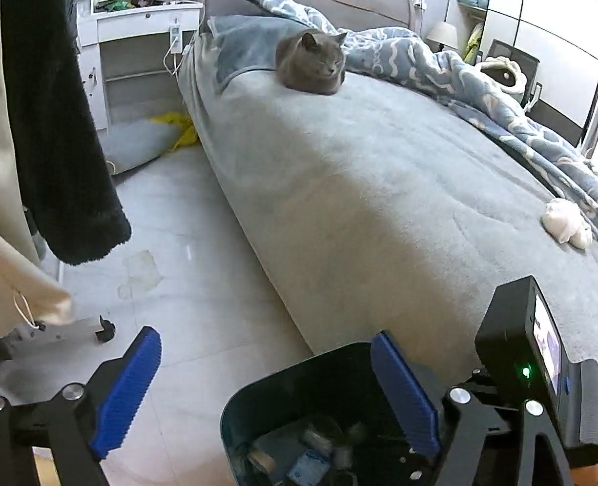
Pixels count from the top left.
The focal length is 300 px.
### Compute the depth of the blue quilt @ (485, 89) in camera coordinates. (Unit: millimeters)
664 mm.

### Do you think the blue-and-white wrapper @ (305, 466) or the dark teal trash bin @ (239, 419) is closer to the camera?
The dark teal trash bin.

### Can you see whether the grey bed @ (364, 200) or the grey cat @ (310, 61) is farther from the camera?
The grey cat.

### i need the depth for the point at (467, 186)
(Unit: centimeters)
36.7 cm.

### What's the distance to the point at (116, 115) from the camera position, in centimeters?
135.0 cm.

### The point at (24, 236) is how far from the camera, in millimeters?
231 mm.

